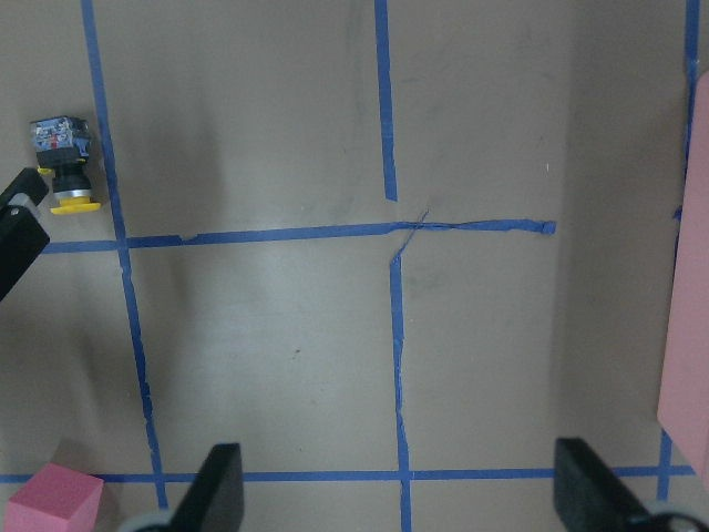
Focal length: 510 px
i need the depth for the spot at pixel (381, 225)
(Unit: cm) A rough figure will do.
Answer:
Approximately 44 cm.
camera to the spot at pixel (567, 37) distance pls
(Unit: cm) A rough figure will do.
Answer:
Approximately 40 cm.
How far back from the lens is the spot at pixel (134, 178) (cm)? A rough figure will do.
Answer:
Approximately 45 cm.
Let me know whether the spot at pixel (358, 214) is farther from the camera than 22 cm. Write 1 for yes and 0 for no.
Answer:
1
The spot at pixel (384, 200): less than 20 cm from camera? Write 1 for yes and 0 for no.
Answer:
0
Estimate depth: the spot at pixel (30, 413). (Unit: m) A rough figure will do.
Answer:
Approximately 0.51 m.
